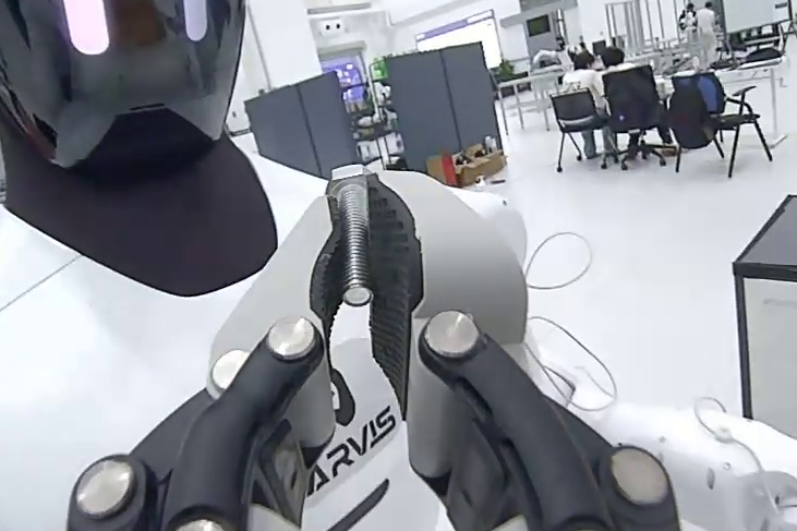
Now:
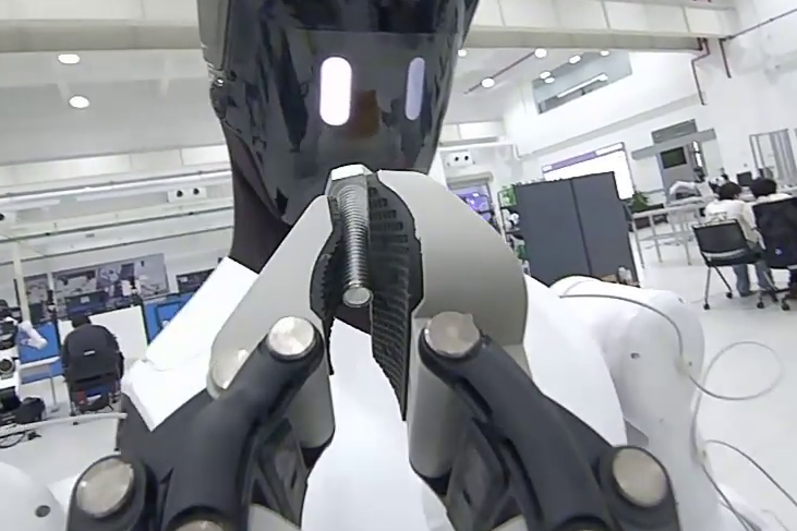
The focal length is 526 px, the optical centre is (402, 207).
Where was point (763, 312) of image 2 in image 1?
[606, 172]
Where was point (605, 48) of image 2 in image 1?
out of view
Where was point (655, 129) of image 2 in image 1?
out of view
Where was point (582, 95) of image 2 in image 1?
out of view
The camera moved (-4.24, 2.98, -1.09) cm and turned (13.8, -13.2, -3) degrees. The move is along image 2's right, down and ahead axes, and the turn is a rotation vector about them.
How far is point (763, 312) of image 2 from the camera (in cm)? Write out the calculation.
Same point in image 1: (606, 172)
Lens distortion: too large to triangulate
Depth by eye ≈ 356.2 cm
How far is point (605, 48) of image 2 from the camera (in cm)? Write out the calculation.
Same point in image 1: out of view, so can't triangulate
Depth by eye ≈ 681.9 cm
